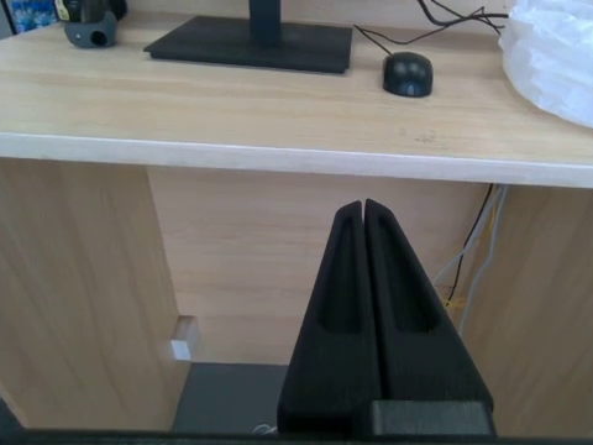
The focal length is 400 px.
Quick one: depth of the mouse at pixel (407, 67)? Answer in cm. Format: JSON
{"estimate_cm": 38.9}
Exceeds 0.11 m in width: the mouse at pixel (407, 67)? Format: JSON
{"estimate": false}
